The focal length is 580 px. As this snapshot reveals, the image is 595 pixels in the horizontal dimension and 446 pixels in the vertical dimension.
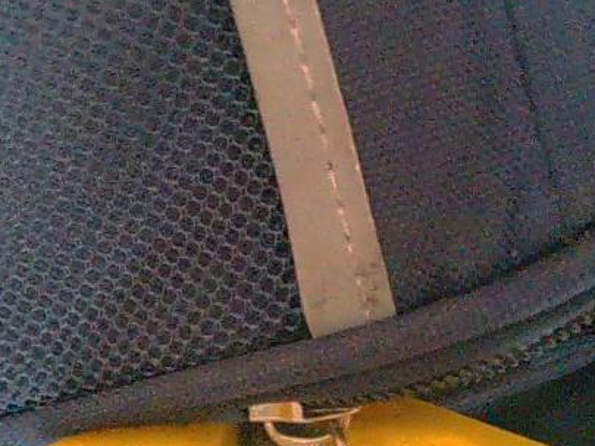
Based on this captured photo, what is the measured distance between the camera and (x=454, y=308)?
7.3cm

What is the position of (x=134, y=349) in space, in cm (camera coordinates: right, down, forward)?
(-2.3, 1.8, 8.2)

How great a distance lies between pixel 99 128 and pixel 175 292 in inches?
0.98

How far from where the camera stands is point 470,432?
0.240ft

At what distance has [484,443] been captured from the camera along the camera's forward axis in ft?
0.231

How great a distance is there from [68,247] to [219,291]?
0.023 meters

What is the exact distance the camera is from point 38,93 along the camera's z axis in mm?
79

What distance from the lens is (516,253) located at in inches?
2.97

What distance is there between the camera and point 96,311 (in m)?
0.083

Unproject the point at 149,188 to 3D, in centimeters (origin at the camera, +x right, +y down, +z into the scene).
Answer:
(-2.0, -0.5, 7.8)

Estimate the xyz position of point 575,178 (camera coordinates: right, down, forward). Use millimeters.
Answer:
(35, -6, 75)

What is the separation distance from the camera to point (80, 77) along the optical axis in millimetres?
78

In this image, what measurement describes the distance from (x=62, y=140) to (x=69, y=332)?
28 mm

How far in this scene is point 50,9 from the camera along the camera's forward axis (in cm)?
7.7

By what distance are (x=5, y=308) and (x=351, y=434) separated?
53 mm

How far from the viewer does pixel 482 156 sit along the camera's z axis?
7.5 cm

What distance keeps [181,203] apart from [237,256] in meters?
0.010
